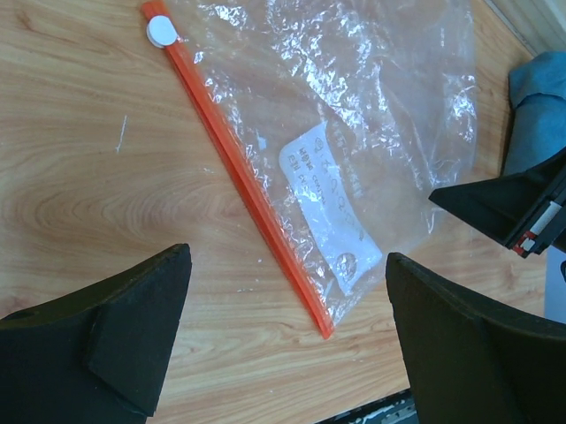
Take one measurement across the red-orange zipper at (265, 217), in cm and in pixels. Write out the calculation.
Physical size ≈ 24.6 cm
Opposite edges: (174, 43), (328, 336)
Apparent size = √((328 − 174)² + (336 − 43)²) = 331 px
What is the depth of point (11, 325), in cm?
6.3
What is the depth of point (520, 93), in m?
0.479
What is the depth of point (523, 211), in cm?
29.0
